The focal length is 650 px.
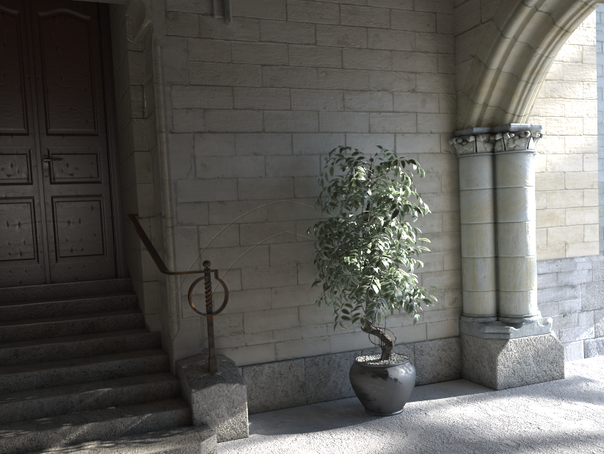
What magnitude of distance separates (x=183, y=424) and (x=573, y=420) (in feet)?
7.02

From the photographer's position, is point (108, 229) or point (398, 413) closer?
point (398, 413)

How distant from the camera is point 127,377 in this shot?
149 inches

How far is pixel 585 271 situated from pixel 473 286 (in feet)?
3.78

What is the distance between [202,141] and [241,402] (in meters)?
1.52

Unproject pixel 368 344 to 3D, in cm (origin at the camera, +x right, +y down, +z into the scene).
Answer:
(44, 78, 427)

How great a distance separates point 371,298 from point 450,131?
5.26 ft

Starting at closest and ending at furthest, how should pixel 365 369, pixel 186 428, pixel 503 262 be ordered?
pixel 186 428 → pixel 365 369 → pixel 503 262

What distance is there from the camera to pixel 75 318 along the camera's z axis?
4.23 m

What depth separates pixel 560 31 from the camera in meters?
3.89

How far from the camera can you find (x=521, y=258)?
14.0 ft

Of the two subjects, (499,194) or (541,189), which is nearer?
(499,194)

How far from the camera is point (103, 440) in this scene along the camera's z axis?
326cm

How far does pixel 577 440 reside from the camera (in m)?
3.21

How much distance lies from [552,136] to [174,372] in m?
3.21

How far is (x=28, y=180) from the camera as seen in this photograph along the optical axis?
4.62 metres

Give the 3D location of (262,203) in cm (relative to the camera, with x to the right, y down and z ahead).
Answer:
(-24, -14, 400)

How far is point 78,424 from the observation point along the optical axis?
10.6 feet

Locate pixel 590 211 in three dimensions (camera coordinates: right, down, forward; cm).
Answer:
(224, -12, 500)

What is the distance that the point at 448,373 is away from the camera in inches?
177

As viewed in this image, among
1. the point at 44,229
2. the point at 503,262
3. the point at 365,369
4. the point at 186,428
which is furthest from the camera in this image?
the point at 44,229

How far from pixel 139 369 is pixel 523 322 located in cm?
248

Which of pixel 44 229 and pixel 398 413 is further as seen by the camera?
pixel 44 229
